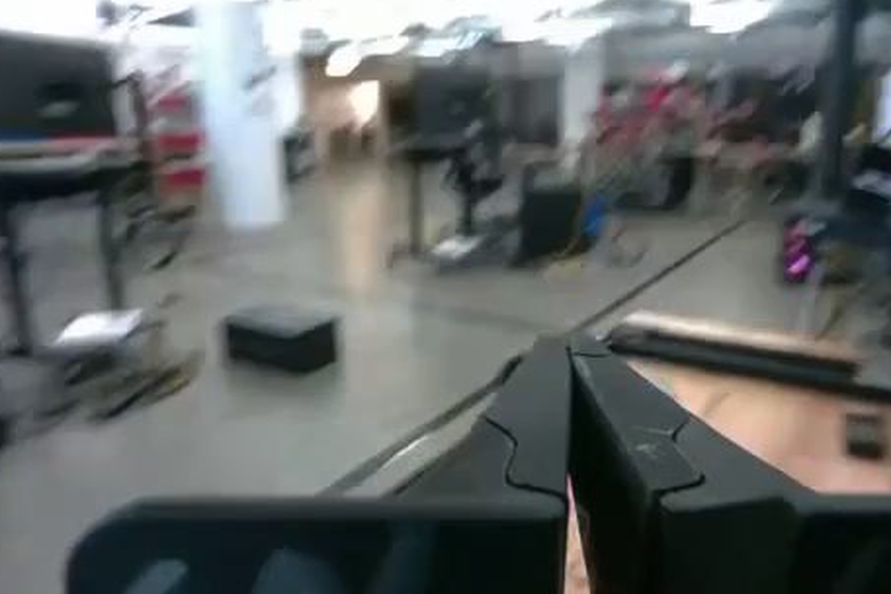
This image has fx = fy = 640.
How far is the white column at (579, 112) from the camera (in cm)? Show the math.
Physical size ≈ 88.9 cm
Opposite edges: (576, 154), (586, 43)
Size in the image = √((586 - 576)² + (154 - 43)²) = 111 px
Distance from the camera = focal length · physical size / size in the image = 640 · 88.9 / 111 = 512.6 cm
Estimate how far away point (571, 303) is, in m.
3.623
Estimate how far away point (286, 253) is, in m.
5.020
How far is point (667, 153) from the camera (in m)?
5.101
